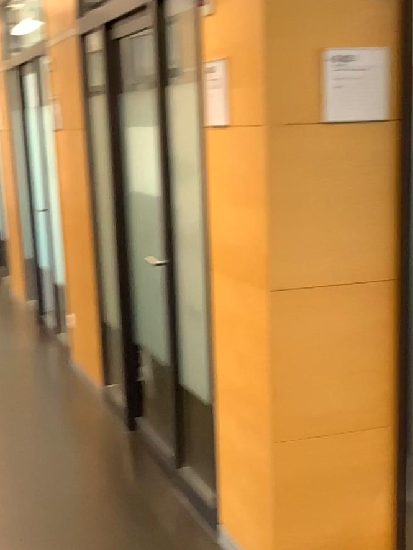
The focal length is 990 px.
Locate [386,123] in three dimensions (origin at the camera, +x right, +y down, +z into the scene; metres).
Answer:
(0.55, -0.46, 3.05)

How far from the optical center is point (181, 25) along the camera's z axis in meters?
3.85

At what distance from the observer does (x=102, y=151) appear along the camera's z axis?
5048 mm

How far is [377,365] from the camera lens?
315 cm

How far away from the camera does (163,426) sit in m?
4.13

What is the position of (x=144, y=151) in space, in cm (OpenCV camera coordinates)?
(-26, -52, 434)

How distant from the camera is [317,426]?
10.6ft

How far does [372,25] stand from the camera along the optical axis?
9.82 ft

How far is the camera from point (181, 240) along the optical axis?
3681 millimetres

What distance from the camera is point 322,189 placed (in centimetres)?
311

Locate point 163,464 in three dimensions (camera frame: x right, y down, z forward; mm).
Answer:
(-185, 804, 4193)

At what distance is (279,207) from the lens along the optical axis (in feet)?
10.2
